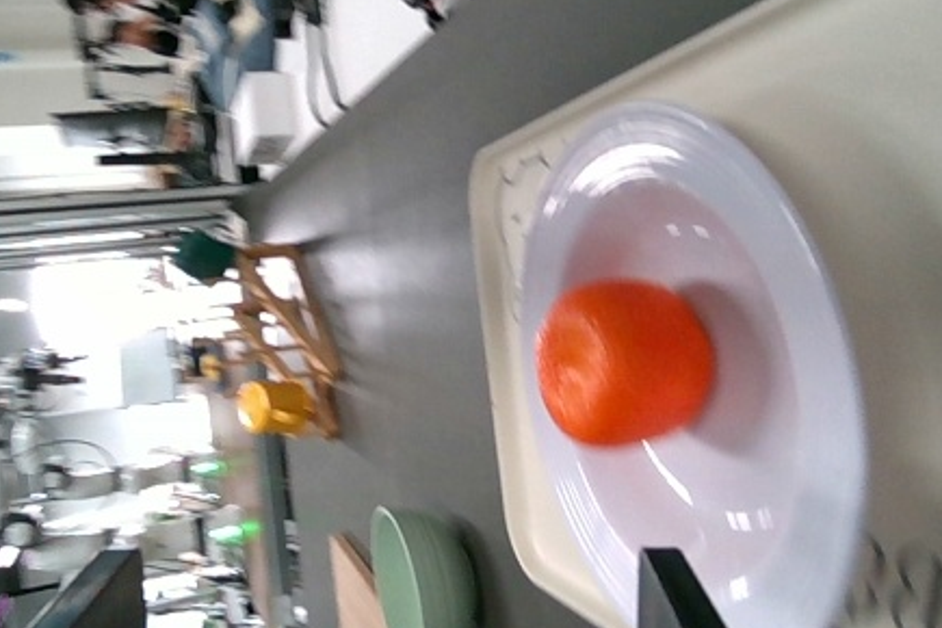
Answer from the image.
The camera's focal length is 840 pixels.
What distance separates the orange from the camera (inches)? The distance between the lens and the orange is 12.4 inches.
Give me the width of the orange, please. Report lengths in inches. The orange has a width of 2.7 inches.
Give me the depth of the plate at (657, 195). Report lengths in inches. The z-distance from the camera to the plate at (657, 195) is 13.6 inches.
Distance from the plate at (657, 195) to the orange at (624, 351) (inches)? Measured point to point, the orange at (624, 351) and the plate at (657, 195) are 2.8 inches apart.
